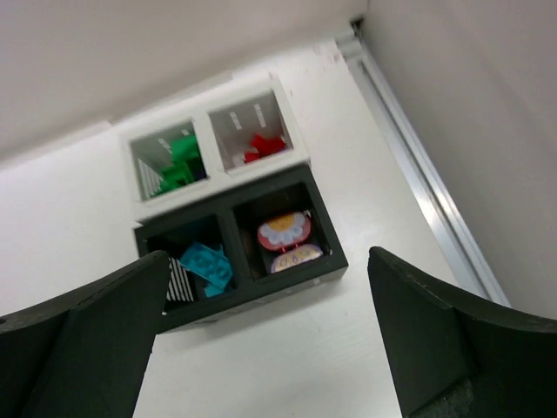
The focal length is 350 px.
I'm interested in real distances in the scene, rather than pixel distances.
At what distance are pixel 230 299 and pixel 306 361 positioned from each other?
0.16 metres

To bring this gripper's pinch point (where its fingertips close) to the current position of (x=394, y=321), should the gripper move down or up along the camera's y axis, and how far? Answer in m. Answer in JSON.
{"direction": "down", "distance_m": 0.018}

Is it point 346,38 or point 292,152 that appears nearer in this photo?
point 292,152

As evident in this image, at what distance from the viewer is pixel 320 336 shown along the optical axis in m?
0.42

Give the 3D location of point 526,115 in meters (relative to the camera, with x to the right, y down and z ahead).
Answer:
(0.225, -0.088, 0.310)

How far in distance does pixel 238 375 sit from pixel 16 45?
1.557 ft

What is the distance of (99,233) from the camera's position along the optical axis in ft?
1.60

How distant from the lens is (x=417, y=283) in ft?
0.33

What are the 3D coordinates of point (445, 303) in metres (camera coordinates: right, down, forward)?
(0.041, 0.023, 0.084)

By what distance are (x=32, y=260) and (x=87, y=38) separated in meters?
0.32

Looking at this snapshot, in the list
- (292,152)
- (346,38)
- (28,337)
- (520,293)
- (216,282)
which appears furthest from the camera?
(346,38)

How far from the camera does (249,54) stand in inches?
21.38

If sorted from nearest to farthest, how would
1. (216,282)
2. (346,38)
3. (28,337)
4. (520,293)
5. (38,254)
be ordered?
(28,337)
(216,282)
(520,293)
(38,254)
(346,38)

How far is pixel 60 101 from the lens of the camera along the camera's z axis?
497 millimetres

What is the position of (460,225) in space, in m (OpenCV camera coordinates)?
(0.237, 0.018, 0.449)

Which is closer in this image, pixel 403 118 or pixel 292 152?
pixel 292 152

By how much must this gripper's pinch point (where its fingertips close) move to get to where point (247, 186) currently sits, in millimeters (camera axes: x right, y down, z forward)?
(-27, -44, 194)

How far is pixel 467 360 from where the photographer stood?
0.07m

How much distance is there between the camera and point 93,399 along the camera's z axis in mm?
89

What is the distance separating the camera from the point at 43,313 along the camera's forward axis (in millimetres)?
81

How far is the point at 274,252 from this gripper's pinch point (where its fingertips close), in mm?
262

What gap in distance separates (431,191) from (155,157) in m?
0.36

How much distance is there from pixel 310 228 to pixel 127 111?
0.37m

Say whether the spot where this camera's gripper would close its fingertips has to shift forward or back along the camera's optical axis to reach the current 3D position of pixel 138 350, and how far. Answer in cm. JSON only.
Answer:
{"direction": "back", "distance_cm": 3.4}

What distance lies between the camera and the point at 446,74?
403 mm

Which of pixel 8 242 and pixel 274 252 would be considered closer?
pixel 274 252

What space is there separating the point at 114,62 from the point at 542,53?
488mm
